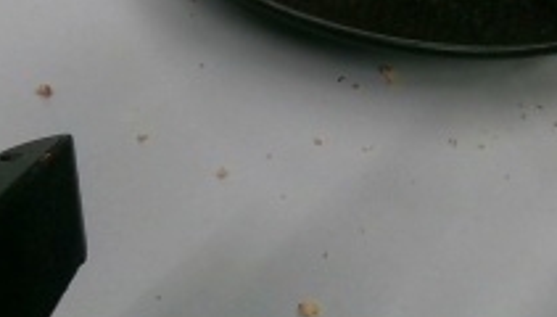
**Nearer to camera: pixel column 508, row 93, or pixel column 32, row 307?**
pixel column 32, row 307

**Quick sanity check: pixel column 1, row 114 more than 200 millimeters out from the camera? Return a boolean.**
False

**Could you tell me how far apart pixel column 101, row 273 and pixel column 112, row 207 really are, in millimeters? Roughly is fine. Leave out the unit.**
17

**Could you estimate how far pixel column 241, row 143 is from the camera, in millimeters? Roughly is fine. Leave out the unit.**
153

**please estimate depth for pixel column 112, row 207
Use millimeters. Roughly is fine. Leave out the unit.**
144

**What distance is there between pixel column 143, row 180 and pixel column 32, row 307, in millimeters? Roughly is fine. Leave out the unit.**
70

